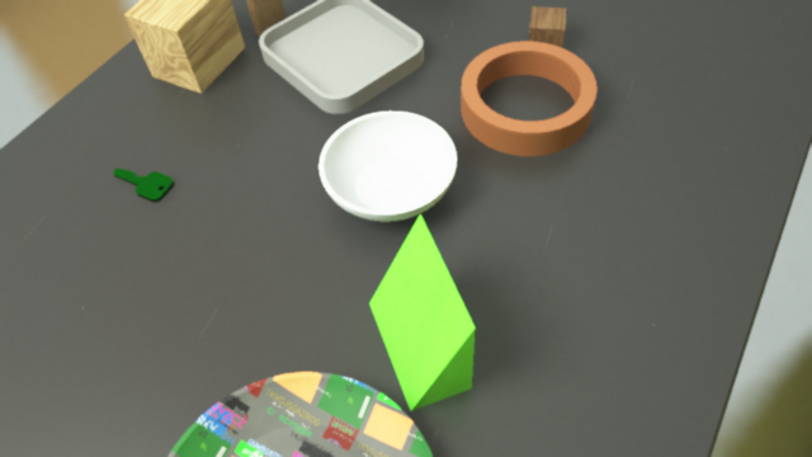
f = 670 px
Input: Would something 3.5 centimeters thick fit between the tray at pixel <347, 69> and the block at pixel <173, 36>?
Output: no
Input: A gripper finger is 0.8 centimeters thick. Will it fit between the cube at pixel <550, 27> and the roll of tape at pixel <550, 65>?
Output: yes
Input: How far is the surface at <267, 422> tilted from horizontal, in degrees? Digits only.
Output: 26
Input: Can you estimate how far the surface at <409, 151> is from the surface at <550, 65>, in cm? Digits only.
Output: 13.5
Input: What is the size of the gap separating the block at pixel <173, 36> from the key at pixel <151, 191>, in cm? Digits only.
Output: 8.6
